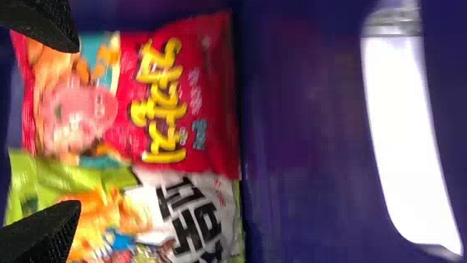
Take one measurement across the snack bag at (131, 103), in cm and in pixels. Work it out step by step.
Real size ≈ 23.2 cm
Opposite edges: (23, 113), (233, 95)
Size in the image = sqrt((233 - 23)^2 + (113 - 95)^2) = 211 px
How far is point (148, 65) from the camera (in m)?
0.329
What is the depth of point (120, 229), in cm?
30.9
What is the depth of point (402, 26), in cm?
14.0
